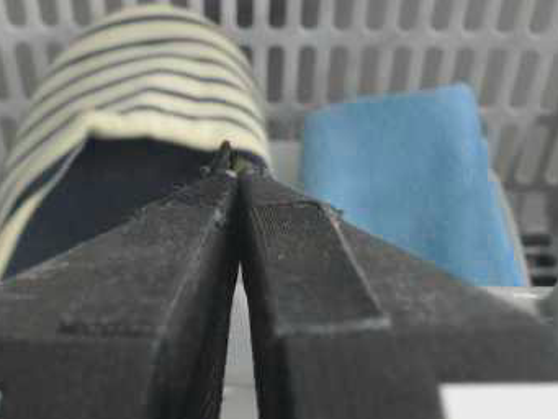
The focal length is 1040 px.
**Question:** Hey, which is nearer the camera, the surface at column 450, row 103 or the surface at column 531, row 236?
**Answer:** The surface at column 450, row 103.

**Question:** What distance is the surface at column 555, row 252 from the camera at? Answer in inches.
**Answer:** 22.1 in.

**Question:** Depth estimate for the surface at column 396, row 231, please. Answer in inches.
**Answer:** 16.0 in.

**Question:** how far is it the surface at column 396, row 231 to the surface at column 450, row 103
Answer in inches.
**Answer:** 2.8 in.

